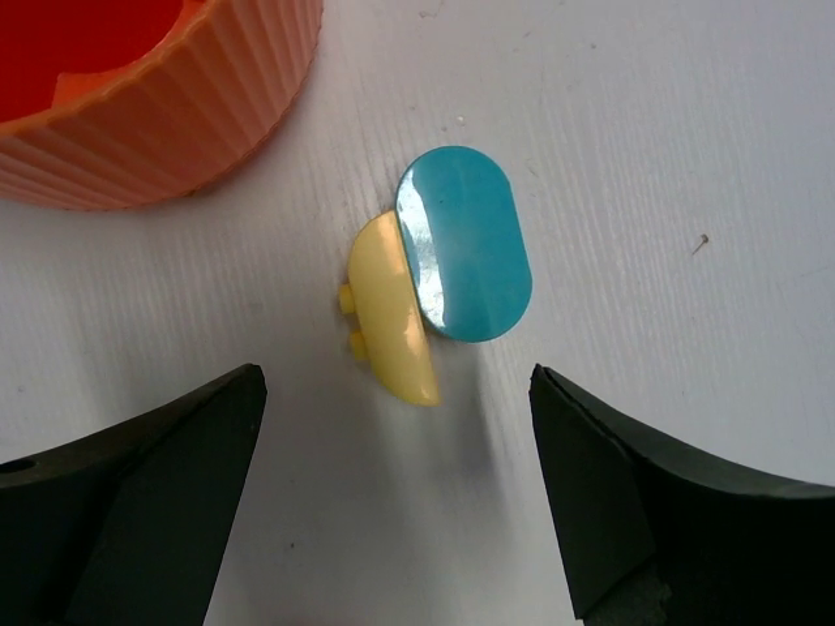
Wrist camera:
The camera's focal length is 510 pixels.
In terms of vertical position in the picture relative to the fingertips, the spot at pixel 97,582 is further down.
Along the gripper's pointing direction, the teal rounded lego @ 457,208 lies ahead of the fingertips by 0.05 metres.
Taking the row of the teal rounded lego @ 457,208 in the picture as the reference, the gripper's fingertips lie below it.
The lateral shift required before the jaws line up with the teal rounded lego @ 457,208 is 0.02 metres right.
